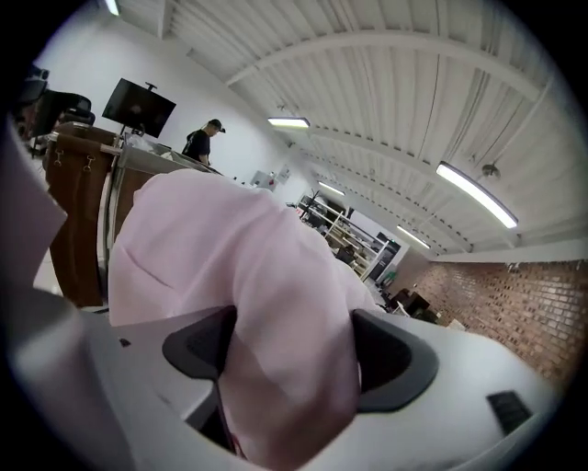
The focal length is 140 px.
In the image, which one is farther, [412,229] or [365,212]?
[365,212]

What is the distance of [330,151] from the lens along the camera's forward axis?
327.4cm

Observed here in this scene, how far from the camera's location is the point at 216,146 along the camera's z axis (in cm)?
265.2

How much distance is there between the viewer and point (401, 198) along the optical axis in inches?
117.11

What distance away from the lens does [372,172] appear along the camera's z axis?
293.8 centimetres

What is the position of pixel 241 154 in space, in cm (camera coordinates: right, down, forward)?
(-147.6, -218.9, 319.6)

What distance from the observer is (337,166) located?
3864 mm

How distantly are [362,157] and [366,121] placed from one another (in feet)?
3.55

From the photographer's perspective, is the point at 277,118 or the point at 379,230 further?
the point at 379,230

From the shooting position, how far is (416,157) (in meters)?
1.57

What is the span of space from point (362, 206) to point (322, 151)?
2377mm

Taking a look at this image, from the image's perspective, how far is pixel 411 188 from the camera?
2.35 metres

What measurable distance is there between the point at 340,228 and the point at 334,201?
1.14 m

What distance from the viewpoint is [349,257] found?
3.69 m

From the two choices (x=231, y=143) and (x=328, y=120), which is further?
(x=231, y=143)

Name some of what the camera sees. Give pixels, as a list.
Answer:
- pink garment (248, 276)

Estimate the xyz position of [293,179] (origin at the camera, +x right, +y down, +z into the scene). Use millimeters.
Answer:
(-134, -2136, 4952)

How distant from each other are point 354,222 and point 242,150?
4398 millimetres
